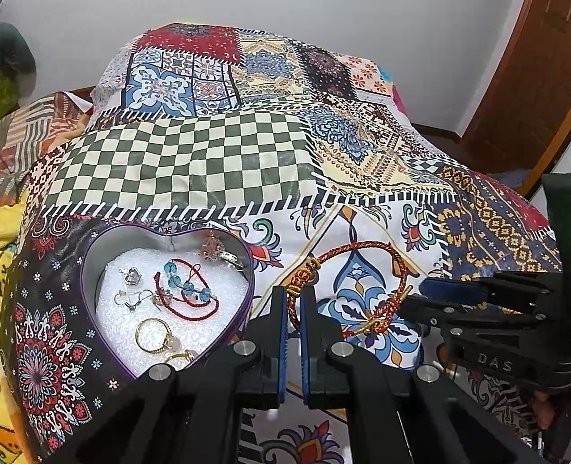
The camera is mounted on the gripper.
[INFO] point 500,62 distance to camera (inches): 50.6
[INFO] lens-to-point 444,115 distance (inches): 71.5
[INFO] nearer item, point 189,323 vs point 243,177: point 189,323
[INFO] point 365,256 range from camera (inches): 8.0
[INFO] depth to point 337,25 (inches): 44.9
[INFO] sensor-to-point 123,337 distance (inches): 4.5
